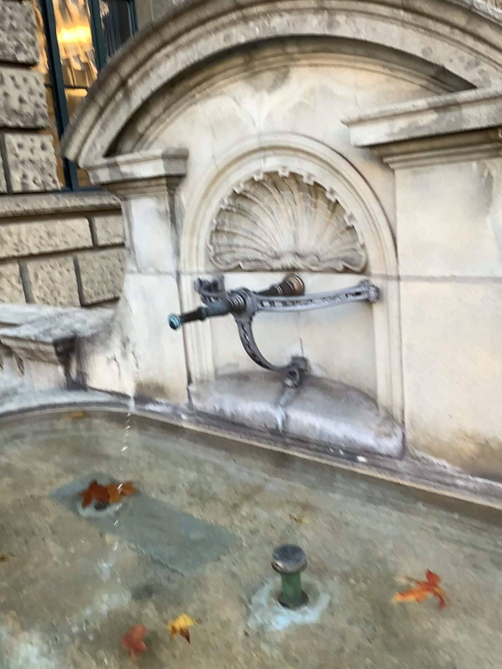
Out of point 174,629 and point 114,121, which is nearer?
point 174,629

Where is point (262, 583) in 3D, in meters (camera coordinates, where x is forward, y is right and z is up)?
(1.52, 0.03, -0.62)

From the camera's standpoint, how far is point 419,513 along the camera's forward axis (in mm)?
1815

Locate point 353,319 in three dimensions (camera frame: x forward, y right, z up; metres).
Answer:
(1.96, 0.33, 0.05)

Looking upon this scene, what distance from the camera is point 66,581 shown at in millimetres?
1478

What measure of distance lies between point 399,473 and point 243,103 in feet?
4.14

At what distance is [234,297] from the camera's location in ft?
6.23

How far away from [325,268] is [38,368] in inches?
64.6

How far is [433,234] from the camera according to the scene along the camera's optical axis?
160 centimetres

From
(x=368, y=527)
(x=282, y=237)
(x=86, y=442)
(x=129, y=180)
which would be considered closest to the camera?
(x=368, y=527)

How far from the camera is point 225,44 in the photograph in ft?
5.88

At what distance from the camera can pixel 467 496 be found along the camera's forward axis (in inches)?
67.1

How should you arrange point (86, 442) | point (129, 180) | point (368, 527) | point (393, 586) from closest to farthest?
point (393, 586) < point (368, 527) < point (129, 180) < point (86, 442)

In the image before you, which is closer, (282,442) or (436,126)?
(436,126)

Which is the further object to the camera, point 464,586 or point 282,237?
point 282,237

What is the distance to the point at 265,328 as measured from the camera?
7.33 feet

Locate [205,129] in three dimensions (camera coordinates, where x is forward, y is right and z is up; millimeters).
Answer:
(2063, -155, 707)

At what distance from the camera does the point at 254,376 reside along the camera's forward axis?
87.5 inches

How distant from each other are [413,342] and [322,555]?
0.63m

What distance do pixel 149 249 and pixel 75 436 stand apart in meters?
1.14

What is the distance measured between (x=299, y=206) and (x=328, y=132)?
0.96 feet

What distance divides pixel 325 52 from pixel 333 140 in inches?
9.7

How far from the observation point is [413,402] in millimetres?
1769
